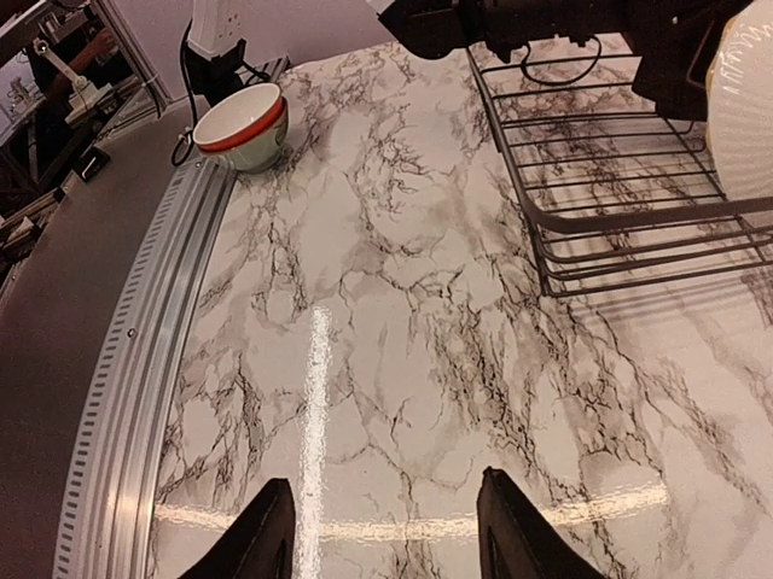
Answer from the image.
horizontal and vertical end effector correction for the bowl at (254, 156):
Left by 14.0 cm, then up by 2.3 cm
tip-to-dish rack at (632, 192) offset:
Right by 22.5 cm, then up by 2.2 cm, then forward by 25.9 cm
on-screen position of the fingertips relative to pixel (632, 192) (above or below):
Below
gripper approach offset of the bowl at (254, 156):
39.9 cm
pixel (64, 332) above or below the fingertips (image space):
Above
